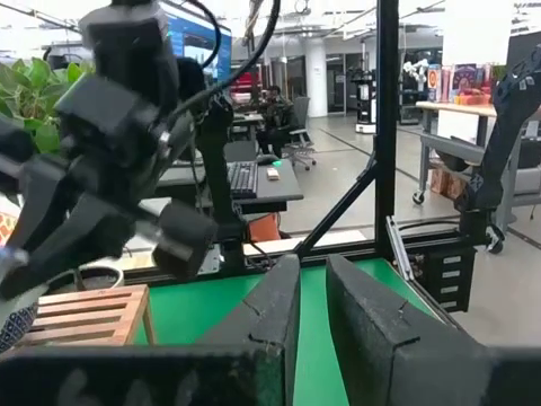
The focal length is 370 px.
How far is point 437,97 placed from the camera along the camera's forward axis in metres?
3.478

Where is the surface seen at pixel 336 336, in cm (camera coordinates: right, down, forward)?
(1.7, 3.4, 9.3)

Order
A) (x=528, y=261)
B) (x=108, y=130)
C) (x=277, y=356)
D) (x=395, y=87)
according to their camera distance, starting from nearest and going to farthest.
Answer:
(x=277, y=356) < (x=108, y=130) < (x=395, y=87) < (x=528, y=261)

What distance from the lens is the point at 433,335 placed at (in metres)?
0.060

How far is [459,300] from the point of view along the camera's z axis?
93.1 cm

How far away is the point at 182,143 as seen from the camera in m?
0.321

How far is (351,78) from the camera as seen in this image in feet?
16.674

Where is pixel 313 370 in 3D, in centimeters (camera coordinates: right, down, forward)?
(6.5, 25.1, 54.1)

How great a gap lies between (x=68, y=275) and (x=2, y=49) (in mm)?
4579

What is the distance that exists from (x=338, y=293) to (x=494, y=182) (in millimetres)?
856

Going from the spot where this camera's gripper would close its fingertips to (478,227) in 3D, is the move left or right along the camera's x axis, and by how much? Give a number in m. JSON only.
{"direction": "right", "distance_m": 0.505}

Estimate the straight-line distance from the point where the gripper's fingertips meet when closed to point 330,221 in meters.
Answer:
0.748

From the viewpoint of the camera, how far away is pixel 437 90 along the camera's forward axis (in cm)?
346.2

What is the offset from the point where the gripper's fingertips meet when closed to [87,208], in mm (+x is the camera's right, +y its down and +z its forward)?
(-128, -17, 124)

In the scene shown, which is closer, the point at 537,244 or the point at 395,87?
the point at 395,87

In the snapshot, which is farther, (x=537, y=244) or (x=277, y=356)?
(x=537, y=244)

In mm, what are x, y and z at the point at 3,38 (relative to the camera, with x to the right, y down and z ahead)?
(-2828, -1741, 3923)

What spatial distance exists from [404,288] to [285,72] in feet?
15.422

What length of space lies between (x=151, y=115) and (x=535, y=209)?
402.6cm

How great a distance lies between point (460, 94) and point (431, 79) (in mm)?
409

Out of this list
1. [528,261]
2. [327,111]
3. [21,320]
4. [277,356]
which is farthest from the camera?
[327,111]

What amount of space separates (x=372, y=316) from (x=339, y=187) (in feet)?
12.773

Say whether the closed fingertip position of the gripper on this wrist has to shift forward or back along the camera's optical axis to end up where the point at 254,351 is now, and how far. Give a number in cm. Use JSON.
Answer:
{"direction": "back", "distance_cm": 7.3}

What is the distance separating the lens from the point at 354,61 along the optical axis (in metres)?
5.038

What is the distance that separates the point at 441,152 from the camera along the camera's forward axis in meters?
3.530

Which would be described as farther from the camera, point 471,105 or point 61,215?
point 471,105

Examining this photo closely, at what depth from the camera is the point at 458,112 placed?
2.981 metres
